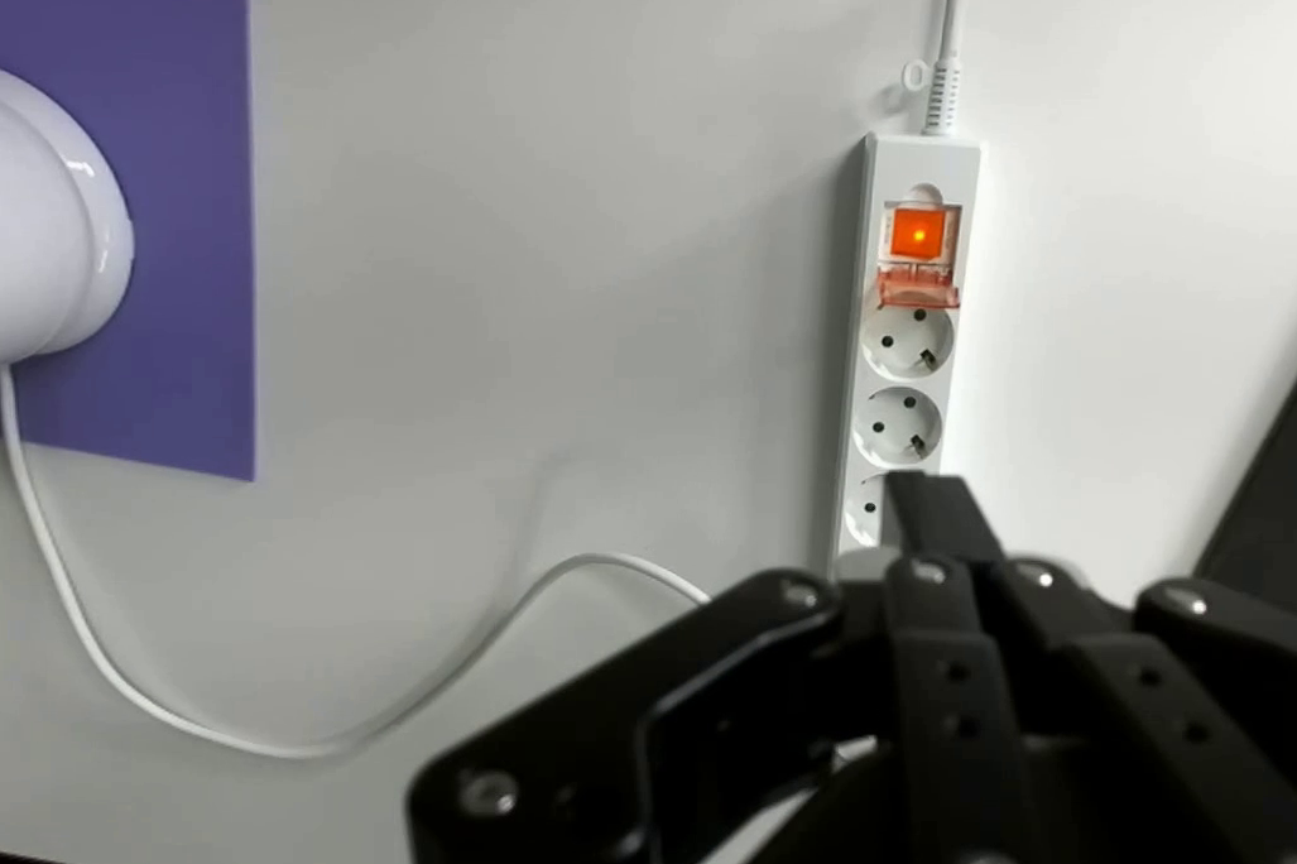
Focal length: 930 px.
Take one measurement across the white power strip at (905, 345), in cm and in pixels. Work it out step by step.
Actual span: about 4.7 cm
Edges: (854, 341), (954, 350)
Span in pixels = sqrt((954 - 854)^2 + (350 - 341)^2) = 100 px
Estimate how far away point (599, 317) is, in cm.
44.9
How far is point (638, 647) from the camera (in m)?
0.109
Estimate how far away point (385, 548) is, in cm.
49.7
